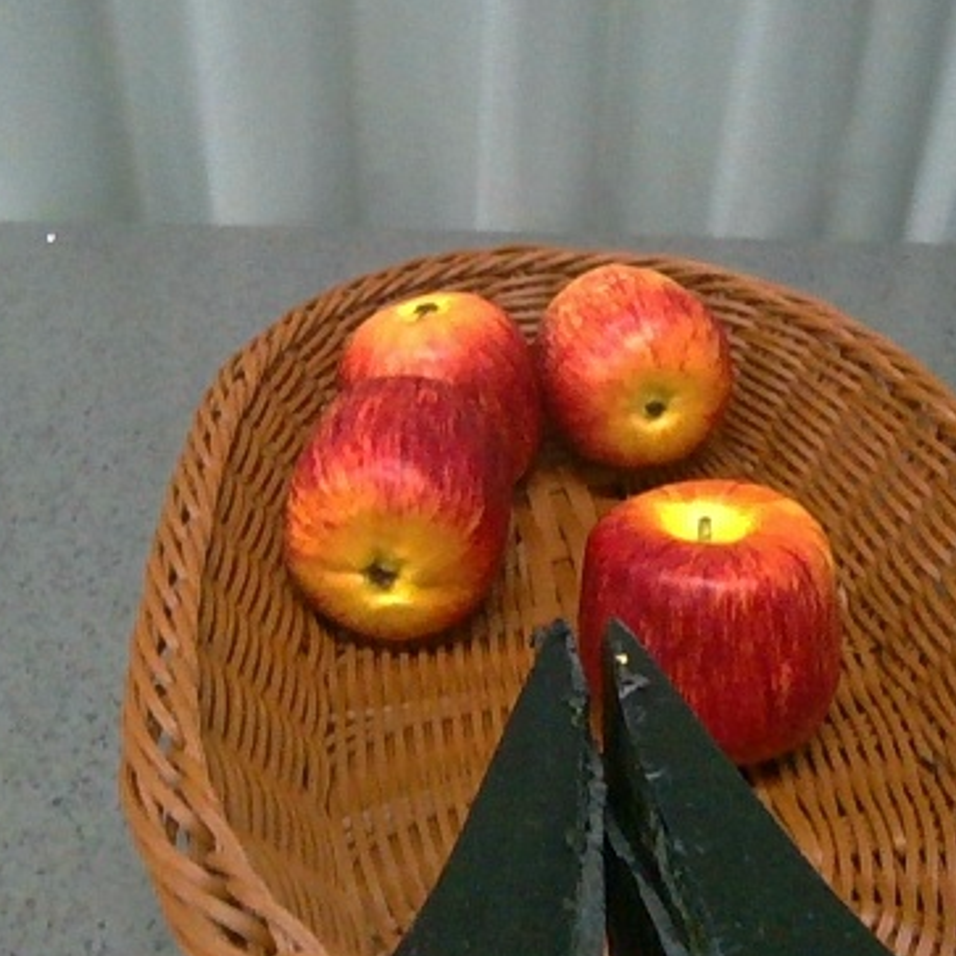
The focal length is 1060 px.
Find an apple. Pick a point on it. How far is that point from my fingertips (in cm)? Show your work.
Where the fingertips would meet: at (563, 637), depth ≈ 10.2 cm
Apple: at (715, 570), depth ≈ 24.0 cm
Ahead = object depth − fingertip depth = 24.0 − 10.2 = 13.8 cm
Right of the fingertips ≈ 4.7 cm
Down from the fingertips ≈ 1.4 cm
Total distance = √(ahead² + right² + down²) = √(13.8² + 4.7² + 1.4²) = 14.6 cm
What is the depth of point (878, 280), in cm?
58.4
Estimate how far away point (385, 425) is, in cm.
29.0
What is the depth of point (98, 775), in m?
0.28
